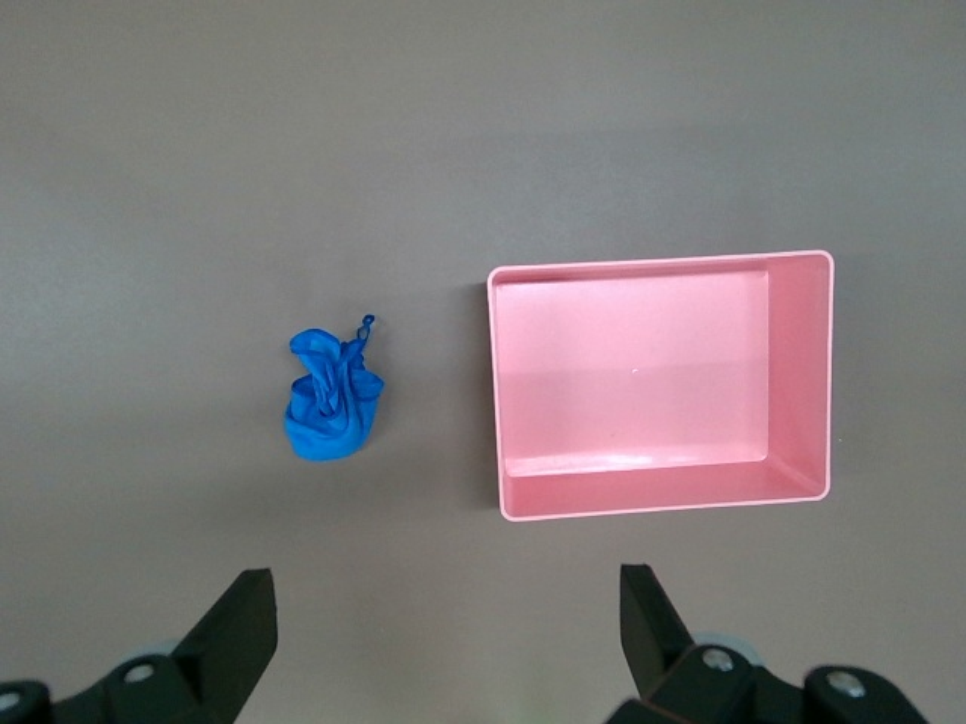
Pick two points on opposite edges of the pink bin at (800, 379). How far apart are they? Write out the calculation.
Real size ≈ 33.5 cm
Edges: (494, 395), (831, 376)
Size in pixels = √((831 - 494)² + (395 - 376)²) = 338 px
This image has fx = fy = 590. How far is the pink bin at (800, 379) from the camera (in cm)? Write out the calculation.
Distance from the camera = focal length × real size / size in pixels = 590 × 33.5 / 338 = 58.5 cm
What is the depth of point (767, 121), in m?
0.61
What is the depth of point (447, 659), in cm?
68.6
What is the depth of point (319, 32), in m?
0.59
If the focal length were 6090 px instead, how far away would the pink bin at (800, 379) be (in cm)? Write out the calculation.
Distance from the camera = focal length × real size / size in pixels = 6090 × 33.5 / 338 = 603.6 cm
